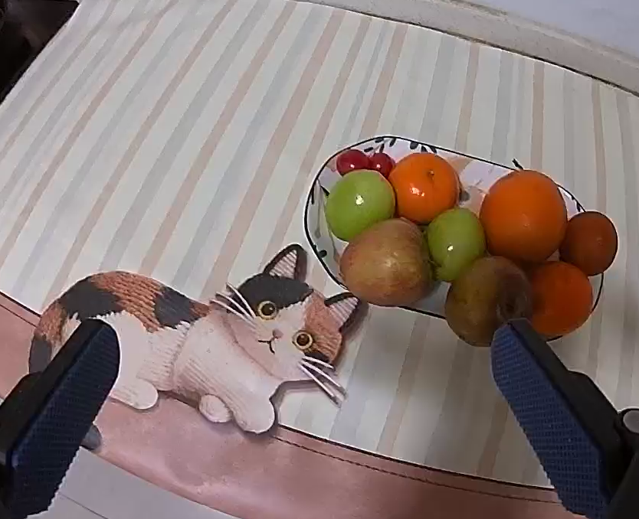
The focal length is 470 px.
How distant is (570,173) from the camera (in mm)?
453

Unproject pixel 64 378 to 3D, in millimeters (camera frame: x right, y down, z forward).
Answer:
(-54, 27, 88)

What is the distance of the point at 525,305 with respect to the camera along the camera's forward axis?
1.036 ft

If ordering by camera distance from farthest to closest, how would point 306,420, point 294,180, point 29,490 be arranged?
point 294,180 → point 306,420 → point 29,490

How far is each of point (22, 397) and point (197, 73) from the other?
1.609 feet

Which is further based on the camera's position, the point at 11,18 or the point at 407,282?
the point at 11,18

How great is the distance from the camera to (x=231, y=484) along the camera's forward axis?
1.122 feet

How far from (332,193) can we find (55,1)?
56.3 centimetres

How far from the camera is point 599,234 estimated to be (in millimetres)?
347

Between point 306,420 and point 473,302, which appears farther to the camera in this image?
point 306,420

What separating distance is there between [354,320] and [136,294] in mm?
193

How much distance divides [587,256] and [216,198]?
340 mm

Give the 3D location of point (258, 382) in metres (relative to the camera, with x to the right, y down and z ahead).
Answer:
(-0.049, 0.101, 0.374)

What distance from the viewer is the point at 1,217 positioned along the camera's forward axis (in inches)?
16.69

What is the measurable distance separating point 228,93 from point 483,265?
1.079ft

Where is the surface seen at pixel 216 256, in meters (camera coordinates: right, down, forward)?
(-0.092, -0.002, 0.416)

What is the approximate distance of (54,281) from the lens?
0.40 metres

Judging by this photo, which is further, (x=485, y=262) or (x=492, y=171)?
(x=492, y=171)

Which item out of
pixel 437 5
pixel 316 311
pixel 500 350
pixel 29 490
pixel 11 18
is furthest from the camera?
pixel 11 18

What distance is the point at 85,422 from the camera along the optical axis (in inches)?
3.76

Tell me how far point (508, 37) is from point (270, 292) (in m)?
0.42

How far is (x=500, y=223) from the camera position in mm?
359

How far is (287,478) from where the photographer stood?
345mm
